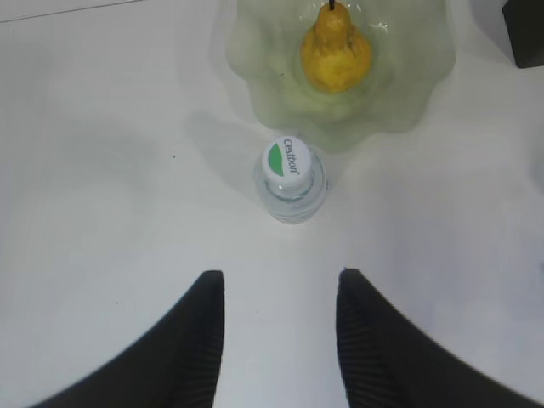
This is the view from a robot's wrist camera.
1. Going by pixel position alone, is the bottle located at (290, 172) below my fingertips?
no
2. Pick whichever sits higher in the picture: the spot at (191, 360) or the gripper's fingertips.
the gripper's fingertips
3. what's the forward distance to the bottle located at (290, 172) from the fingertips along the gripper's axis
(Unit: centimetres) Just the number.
14.8
